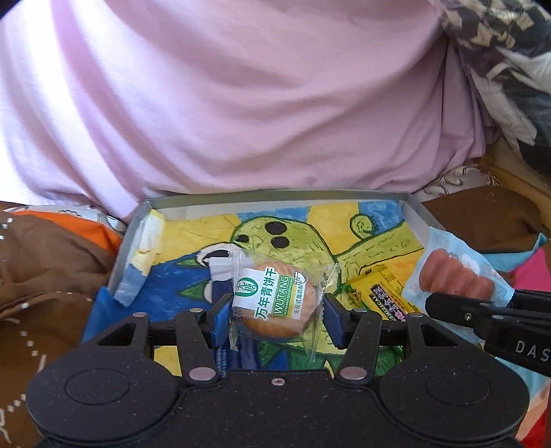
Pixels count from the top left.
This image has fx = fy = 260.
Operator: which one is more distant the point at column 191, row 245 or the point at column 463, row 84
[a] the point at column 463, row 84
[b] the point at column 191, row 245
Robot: [a]
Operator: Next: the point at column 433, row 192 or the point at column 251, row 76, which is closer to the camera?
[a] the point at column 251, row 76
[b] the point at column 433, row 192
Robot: [a]
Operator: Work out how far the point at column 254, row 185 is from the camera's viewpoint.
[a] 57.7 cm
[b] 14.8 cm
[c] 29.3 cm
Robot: [c]
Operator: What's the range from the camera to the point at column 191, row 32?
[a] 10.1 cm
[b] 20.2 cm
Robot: [b]
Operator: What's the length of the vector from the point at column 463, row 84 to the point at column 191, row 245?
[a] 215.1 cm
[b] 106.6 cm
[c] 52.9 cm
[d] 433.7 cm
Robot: [c]
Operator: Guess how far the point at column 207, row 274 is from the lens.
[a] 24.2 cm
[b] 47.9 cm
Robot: [a]
